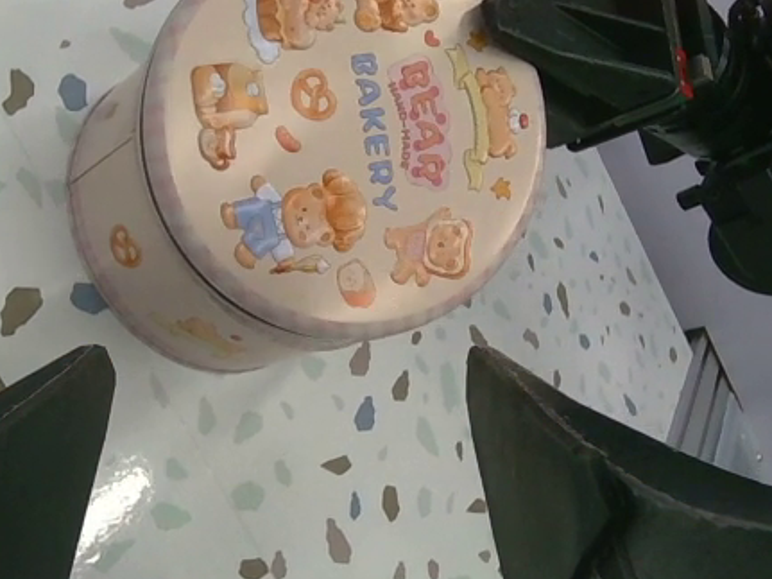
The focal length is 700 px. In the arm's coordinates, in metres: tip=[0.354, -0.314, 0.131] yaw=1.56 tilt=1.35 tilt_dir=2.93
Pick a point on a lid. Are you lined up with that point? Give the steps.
Lid: pixel (343, 146)
Going straight down, the gripper lands at: (55, 433)
Offset right in the picture: about 0.033 m
Offset up in the picture: about 0.074 m
Picture right, in the arm's axes = (cos(yaw), sin(yaw)) = (cos(1.56), sin(1.56)) = (0.011, 1.000)
Picture up, in the arm's axes = (-sin(yaw), cos(yaw)) = (-1.000, 0.011)
Move = offset right * picture right + offset up * picture up = 0.033 * (0.011, 1.000) + 0.074 * (-1.000, 0.011) = (-0.074, 0.034) m
Target = tip + move = (0.354, -0.314) + (-0.074, 0.034) = (0.280, -0.280) m
Distance to move = sqrt((-0.074)^2 + 0.034^2) = 0.081 m
Lined up (within 0.02 m)? 0.081 >= 0.02, so no
